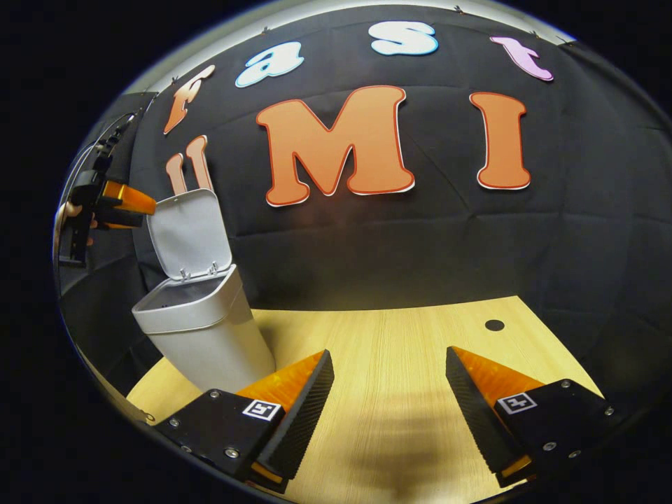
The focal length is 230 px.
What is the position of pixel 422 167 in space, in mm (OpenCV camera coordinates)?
(185, -218, 447)

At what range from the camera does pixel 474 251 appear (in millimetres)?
508

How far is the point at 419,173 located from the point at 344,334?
19.89 inches

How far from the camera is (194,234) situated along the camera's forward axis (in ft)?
1.382

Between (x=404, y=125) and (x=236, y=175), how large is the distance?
449 millimetres

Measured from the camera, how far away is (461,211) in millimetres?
470

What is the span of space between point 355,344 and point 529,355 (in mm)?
448

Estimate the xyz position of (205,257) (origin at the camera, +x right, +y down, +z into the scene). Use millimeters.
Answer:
(-298, 12, 447)

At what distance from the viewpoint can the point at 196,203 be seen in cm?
39.9

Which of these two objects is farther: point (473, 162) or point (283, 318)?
point (283, 318)

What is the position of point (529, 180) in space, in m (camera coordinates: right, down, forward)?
(0.476, -0.217, 0.387)

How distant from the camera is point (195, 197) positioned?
1.290ft

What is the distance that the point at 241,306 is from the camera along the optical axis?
408mm

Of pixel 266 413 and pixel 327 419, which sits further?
pixel 327 419

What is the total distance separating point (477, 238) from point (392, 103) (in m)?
0.436

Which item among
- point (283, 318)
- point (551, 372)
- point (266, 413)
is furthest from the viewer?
point (283, 318)

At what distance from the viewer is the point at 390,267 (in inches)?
22.71

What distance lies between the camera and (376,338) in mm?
542

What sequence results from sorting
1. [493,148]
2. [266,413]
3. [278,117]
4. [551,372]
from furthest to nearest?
1. [278,117]
2. [493,148]
3. [551,372]
4. [266,413]

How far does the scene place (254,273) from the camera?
2.130 ft

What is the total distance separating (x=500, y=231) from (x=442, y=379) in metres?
0.441

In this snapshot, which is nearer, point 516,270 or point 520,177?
point 520,177

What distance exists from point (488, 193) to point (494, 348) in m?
0.434
